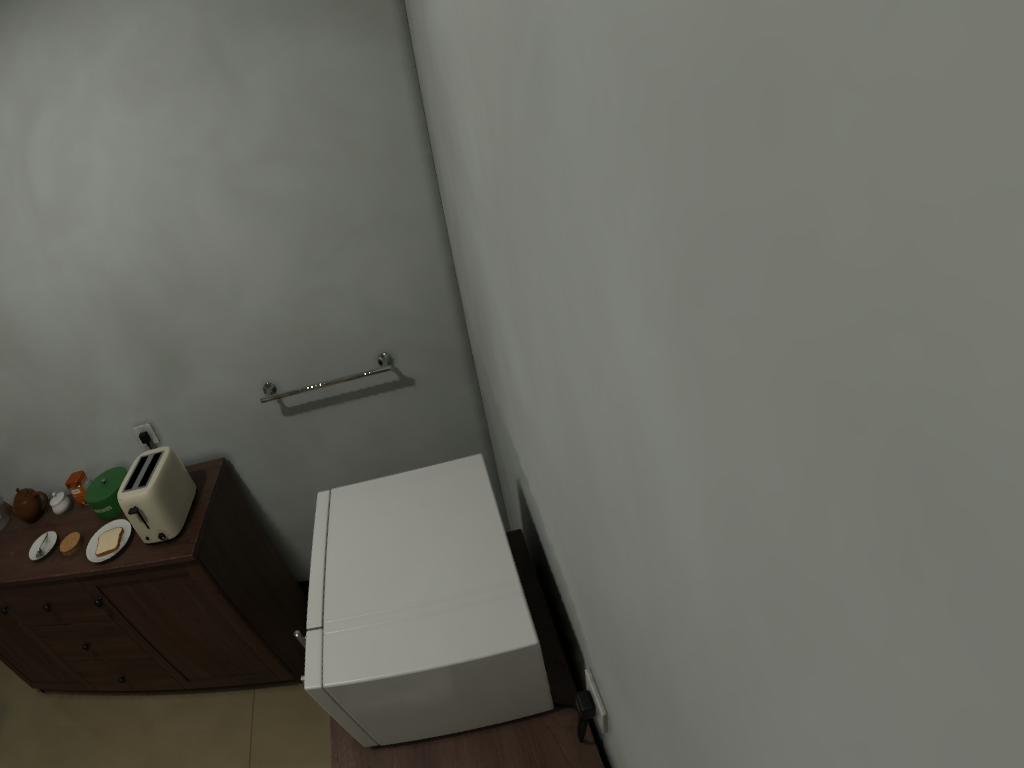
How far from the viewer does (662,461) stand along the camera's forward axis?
0.250 meters

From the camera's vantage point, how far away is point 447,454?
6.153 ft

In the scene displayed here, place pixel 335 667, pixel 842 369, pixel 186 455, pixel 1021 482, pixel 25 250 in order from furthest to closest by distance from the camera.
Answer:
pixel 186 455, pixel 25 250, pixel 335 667, pixel 842 369, pixel 1021 482

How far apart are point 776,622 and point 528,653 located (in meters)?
0.606

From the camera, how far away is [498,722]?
791 mm

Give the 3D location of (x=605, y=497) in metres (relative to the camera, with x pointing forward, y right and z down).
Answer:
(0.384, 0.070, 0.085)

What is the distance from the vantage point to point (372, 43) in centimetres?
117.1

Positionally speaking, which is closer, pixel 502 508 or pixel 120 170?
pixel 120 170

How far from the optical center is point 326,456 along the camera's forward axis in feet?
5.800

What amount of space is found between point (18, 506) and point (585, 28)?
2.361m

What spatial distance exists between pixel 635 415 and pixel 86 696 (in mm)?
2818

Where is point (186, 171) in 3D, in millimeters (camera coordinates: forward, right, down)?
(1208, -926, -605)

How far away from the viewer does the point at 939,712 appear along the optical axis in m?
0.080

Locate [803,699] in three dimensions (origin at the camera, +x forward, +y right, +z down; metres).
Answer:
(0.145, 0.105, 0.114)

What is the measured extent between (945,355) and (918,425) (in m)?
0.018

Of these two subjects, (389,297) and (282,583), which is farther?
(282,583)

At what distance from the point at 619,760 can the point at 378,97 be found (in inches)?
61.46

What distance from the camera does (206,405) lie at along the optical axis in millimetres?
1567

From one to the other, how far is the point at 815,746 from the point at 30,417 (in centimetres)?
231.1

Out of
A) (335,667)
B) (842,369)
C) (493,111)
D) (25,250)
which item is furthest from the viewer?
(25,250)

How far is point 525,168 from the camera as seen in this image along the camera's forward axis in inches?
14.82

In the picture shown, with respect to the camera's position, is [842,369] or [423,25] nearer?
[842,369]

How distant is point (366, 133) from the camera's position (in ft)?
4.245
